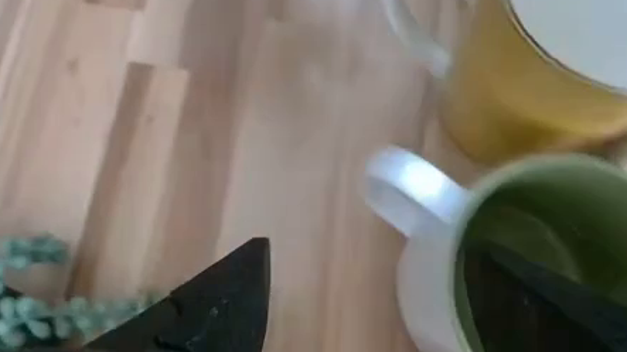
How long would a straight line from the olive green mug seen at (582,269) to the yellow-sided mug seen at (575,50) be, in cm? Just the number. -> 12.5
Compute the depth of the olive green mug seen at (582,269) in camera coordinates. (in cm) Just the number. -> 22.2
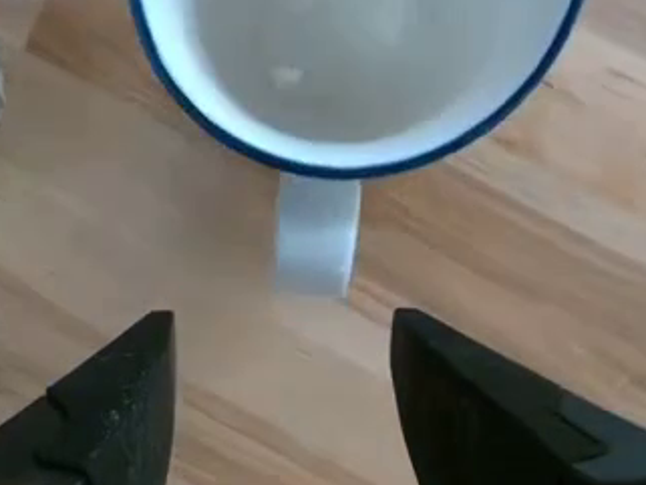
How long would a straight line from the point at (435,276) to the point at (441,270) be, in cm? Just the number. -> 0.3
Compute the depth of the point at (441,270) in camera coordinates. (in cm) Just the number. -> 23.3
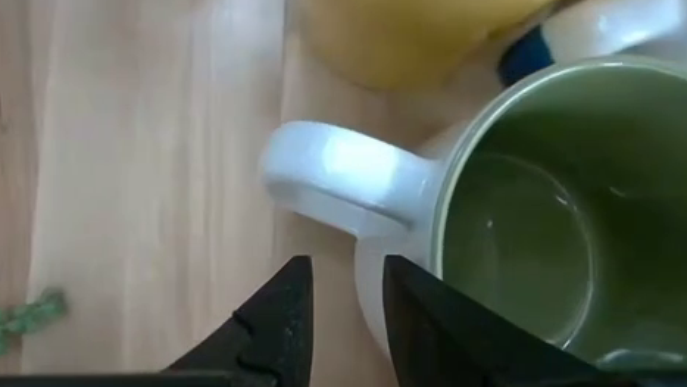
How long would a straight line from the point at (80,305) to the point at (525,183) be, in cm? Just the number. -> 19.9
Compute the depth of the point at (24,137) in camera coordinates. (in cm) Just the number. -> 21.6
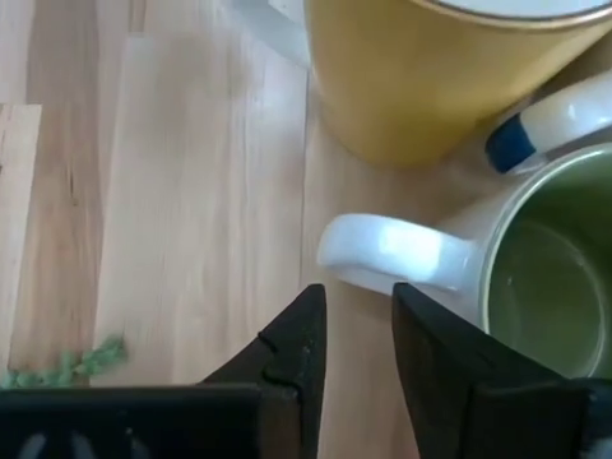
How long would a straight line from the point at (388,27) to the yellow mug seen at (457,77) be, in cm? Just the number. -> 2.3
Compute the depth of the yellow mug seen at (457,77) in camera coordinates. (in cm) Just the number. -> 10.6
